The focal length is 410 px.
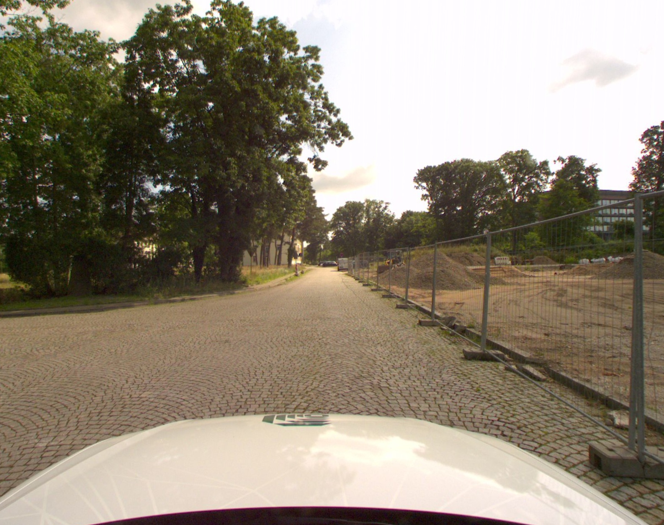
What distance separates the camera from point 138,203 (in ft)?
71.9

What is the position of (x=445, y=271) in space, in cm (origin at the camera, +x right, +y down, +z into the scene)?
(675, 51, 2583)

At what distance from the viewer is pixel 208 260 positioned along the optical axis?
1191 inches

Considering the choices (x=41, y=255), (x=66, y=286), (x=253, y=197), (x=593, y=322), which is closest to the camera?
(x=593, y=322)

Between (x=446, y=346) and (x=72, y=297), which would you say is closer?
(x=446, y=346)

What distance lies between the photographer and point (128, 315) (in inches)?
527

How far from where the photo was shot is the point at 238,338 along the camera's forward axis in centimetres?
823

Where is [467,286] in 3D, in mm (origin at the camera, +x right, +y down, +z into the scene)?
(7641, 1359, 24574)

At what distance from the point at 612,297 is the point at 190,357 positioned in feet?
60.6

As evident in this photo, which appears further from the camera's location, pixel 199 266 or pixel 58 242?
pixel 199 266

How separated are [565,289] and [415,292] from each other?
728cm

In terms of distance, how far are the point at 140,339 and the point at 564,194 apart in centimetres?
9067

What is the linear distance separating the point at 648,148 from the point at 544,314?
82.1m

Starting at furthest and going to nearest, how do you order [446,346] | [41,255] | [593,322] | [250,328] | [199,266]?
[199,266] → [41,255] → [593,322] → [250,328] → [446,346]

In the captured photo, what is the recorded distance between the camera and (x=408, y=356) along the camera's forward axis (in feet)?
22.5

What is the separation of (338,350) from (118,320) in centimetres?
835

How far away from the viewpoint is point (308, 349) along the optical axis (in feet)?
23.8

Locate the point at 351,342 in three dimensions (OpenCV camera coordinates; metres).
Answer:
(0.32, 1.52, 7.94)

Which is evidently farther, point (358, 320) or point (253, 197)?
point (253, 197)

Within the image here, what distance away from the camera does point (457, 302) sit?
17.7 meters

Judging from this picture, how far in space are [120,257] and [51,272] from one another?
3322mm

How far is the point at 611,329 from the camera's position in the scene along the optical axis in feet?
34.2

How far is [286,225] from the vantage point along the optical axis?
93.5 feet
